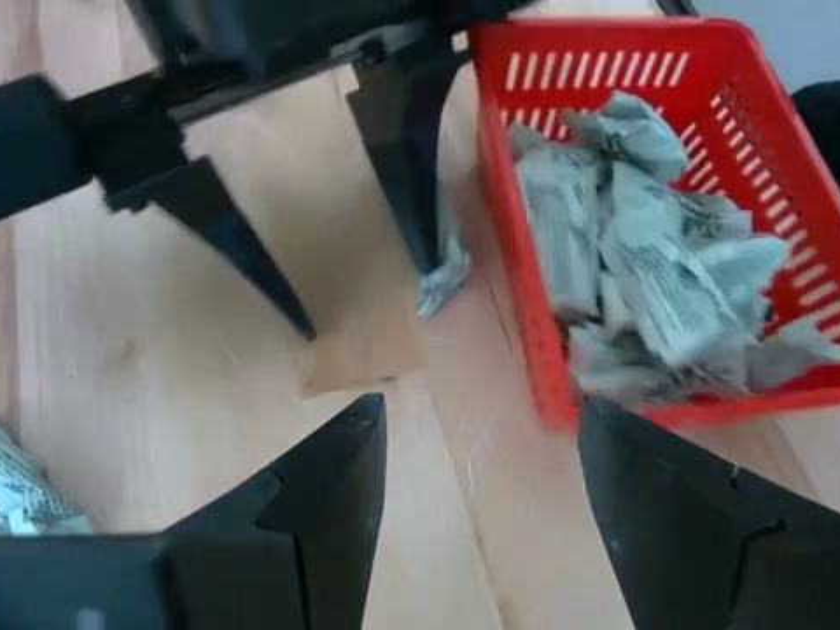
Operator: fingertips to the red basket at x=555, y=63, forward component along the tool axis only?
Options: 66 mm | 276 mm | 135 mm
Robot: 135 mm
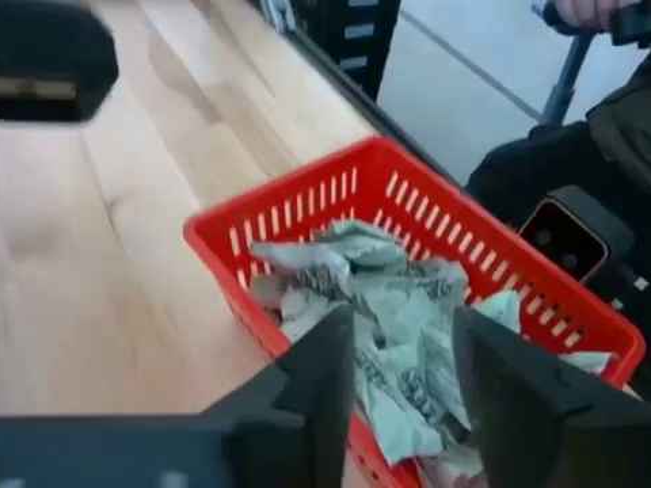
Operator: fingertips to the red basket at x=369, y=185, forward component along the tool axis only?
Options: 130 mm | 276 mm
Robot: 130 mm
